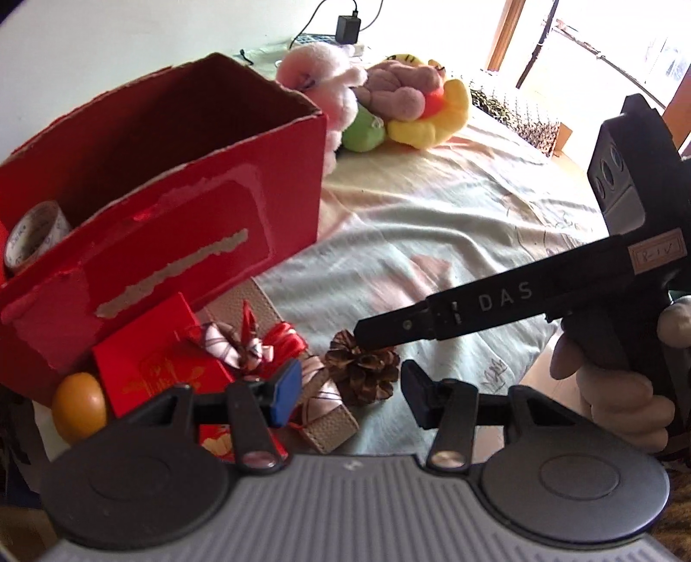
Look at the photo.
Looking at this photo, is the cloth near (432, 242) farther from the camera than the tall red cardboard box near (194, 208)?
Yes.
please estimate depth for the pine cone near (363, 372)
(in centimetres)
19.9
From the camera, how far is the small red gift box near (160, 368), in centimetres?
16.4
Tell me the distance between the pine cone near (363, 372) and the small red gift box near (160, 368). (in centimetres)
12.8
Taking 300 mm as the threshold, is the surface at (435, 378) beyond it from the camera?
No.
